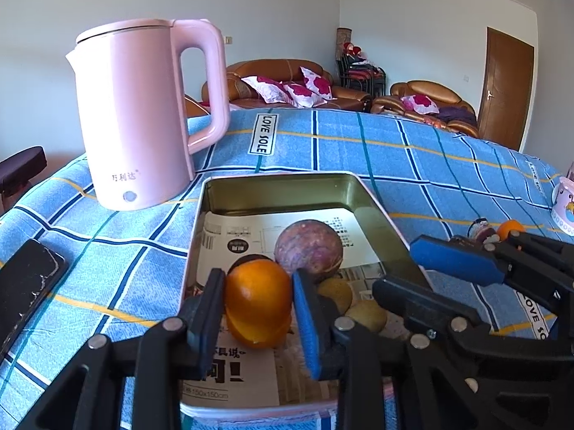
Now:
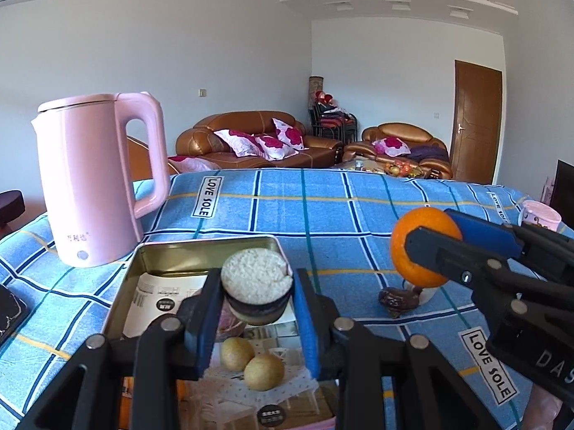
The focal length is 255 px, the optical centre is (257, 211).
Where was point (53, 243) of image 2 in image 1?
[90, 187]
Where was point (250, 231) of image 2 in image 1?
[314, 170]
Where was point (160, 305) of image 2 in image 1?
[231, 246]
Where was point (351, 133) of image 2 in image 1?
[379, 87]
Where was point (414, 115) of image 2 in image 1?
[443, 75]
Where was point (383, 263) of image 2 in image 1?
[445, 212]
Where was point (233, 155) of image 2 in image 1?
[261, 102]
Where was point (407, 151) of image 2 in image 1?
[436, 110]
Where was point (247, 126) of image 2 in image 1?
[275, 73]
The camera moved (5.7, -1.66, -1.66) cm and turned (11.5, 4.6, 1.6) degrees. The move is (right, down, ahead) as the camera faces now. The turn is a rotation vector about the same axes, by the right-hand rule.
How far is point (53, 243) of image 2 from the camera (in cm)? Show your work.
Same point in image 1: (90, 187)
Lens distortion: too large to triangulate
Depth ≈ 29.9 cm
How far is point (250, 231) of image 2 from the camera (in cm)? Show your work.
Same point in image 1: (314, 170)
Lens distortion: small
With the camera's turn undone = (314, 170) rotated by (-11.5, -4.6, -1.6) degrees = (292, 221)
Shift in x = 292 - 250 = 42 px
Pixels from centre = 292 - 257 = 35 px
Depth = (focal length × move right - pixels from centre × move ahead) / shift = (255 × 5.7 - 35 × (-1.66)) / 42 = (1453.5 - (-58.1)) / 42 = 1511.6 / 42 = 36.0 cm
